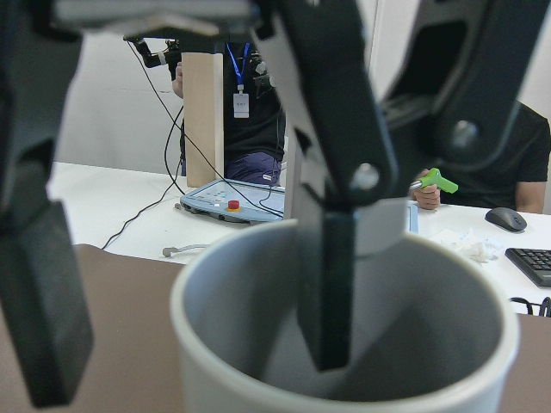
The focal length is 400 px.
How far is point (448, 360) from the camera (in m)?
0.12
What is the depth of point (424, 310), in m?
0.13
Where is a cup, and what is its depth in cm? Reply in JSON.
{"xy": [435, 344], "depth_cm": 12.9}
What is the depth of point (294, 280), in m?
0.14
